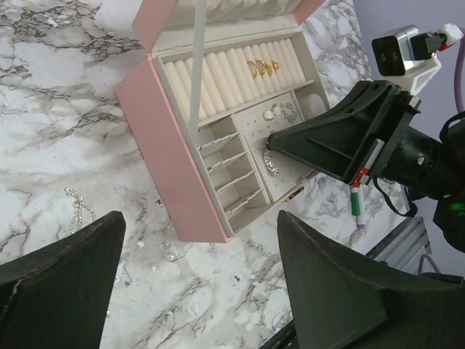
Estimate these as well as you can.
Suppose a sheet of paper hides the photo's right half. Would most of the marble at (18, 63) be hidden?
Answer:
no
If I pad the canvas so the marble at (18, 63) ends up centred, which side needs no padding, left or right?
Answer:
right
